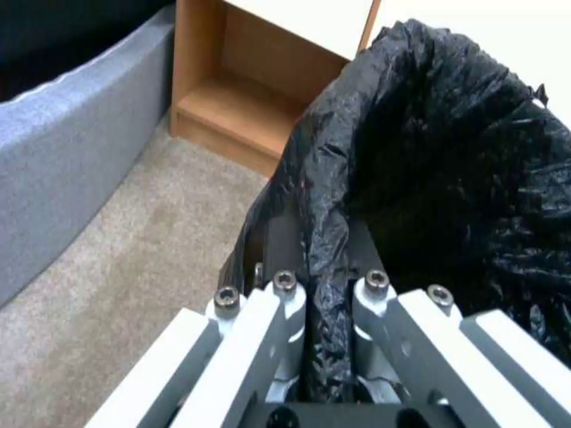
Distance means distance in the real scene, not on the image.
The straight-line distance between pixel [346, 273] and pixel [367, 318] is 0.5 in.
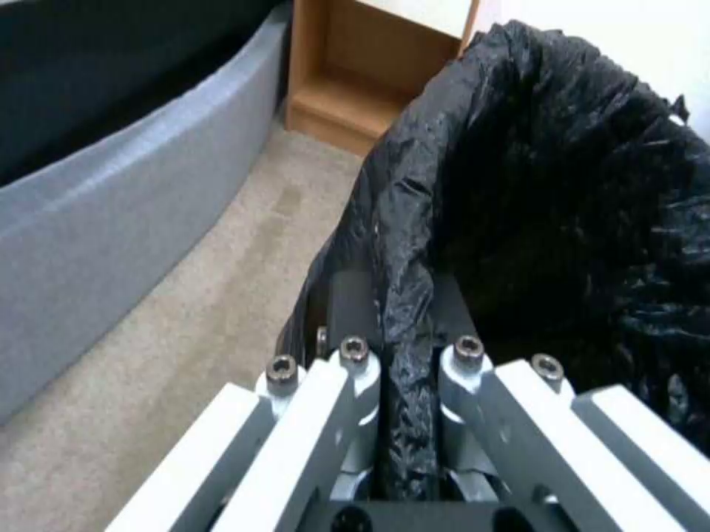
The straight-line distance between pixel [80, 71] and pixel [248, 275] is 12.2 in.
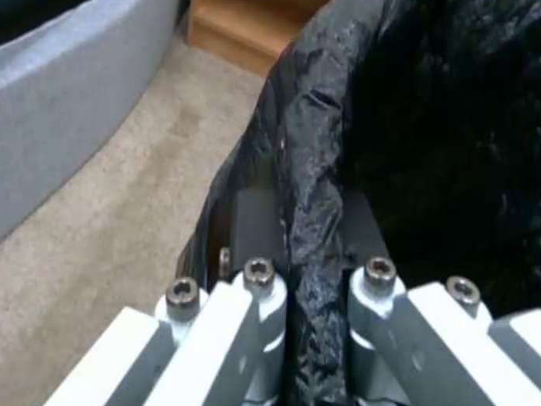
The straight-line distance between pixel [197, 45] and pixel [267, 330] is 36.9 in.
